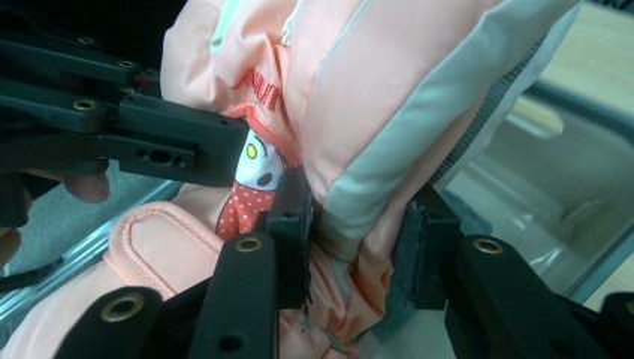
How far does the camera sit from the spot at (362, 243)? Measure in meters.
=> 0.091 meters.
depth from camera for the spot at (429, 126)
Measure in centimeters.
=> 6.7 centimeters.
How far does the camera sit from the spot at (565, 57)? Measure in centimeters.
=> 27.8 centimeters.
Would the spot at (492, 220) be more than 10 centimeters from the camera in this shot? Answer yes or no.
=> yes
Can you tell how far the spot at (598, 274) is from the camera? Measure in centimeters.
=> I'd estimate 12.8 centimeters.
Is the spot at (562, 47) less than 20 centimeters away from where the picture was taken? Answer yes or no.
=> no
